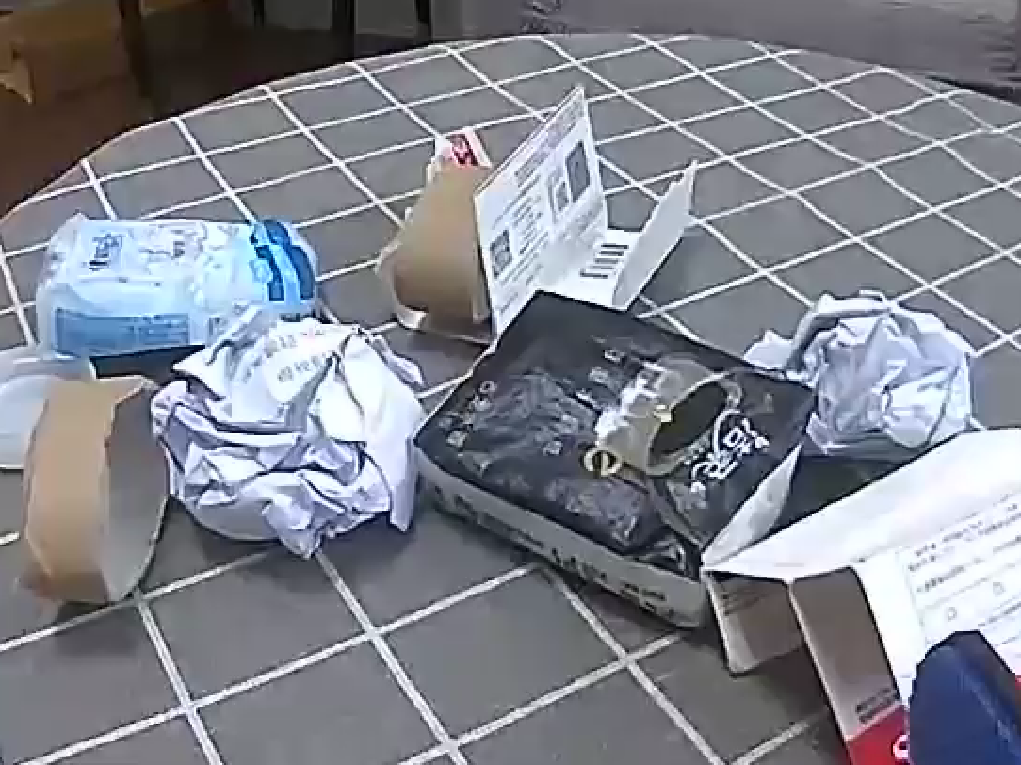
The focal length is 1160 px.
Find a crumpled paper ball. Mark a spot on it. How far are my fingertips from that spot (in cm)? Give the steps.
Where the fingertips would meet: pixel (448, 634), depth ≈ 12.9 cm
Crumpled paper ball: pixel (289, 432), depth ≈ 23.7 cm
Forward = object depth − fingertip depth = 23.7 − 12.9 = 10.8 cm
Right of the fingertips ≈ -3.2 cm
Down from the fingertips ≈ -1.2 cm
Straight-line distance = √(forward² + right² + down²) = √(10.8² + (-3.2)² + (-1.2)²) = 11.3 cm
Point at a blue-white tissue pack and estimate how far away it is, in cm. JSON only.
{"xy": [172, 283], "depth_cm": 29.2}
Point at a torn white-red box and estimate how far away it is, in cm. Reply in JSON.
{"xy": [931, 575], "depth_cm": 17.2}
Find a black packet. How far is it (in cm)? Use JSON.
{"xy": [611, 462], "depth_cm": 23.4}
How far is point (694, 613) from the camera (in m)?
0.221
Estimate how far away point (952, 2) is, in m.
1.051
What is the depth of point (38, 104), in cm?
178.0
